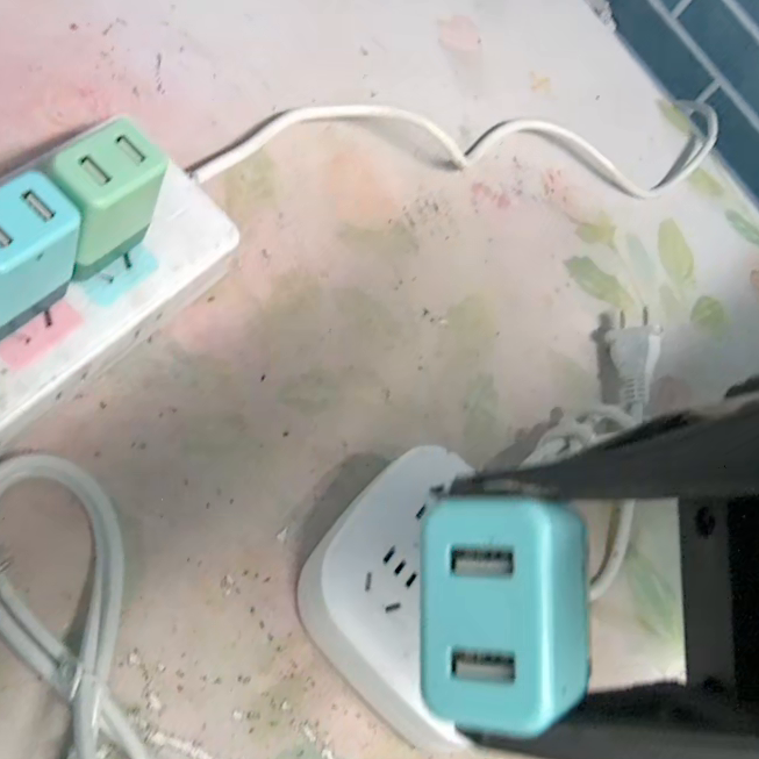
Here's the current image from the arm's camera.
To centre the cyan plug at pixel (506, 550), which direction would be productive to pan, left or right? Right
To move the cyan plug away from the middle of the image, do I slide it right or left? Right
